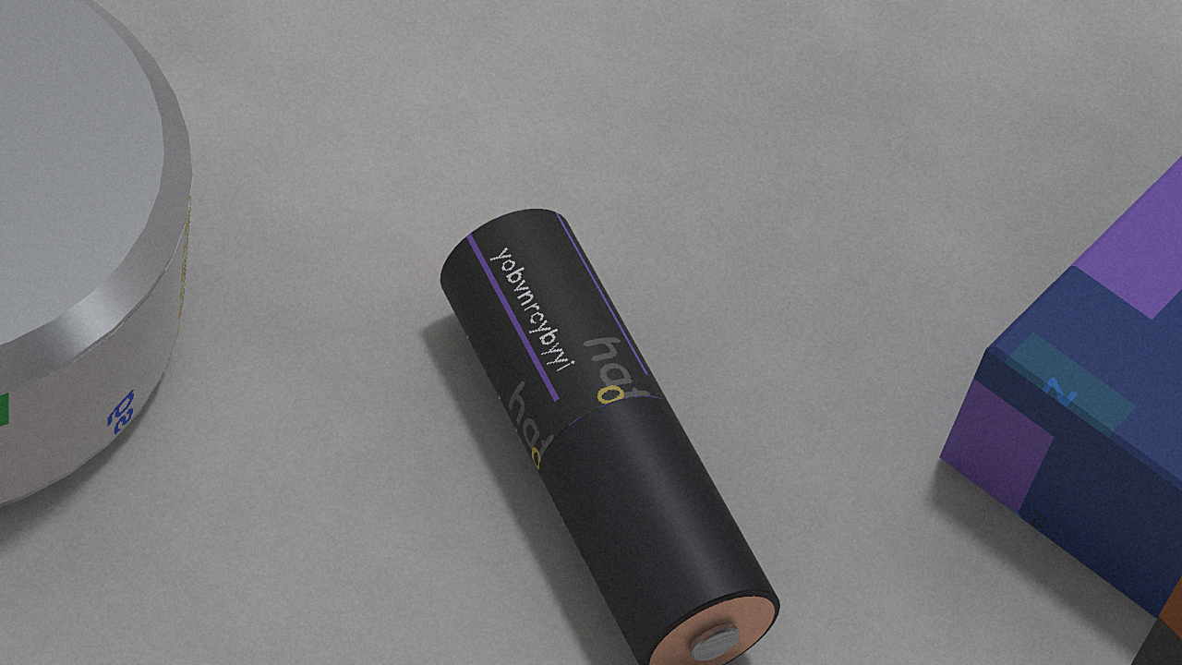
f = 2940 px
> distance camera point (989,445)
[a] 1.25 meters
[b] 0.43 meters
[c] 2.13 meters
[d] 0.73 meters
b
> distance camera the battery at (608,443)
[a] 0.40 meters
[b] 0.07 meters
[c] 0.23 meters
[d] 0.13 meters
a
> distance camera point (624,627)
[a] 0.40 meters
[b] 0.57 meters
a
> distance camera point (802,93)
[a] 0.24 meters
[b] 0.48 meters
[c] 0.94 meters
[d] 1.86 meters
b
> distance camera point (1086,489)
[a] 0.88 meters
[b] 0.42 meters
b
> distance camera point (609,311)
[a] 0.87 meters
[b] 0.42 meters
b
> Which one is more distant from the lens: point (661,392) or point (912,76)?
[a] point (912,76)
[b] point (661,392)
a
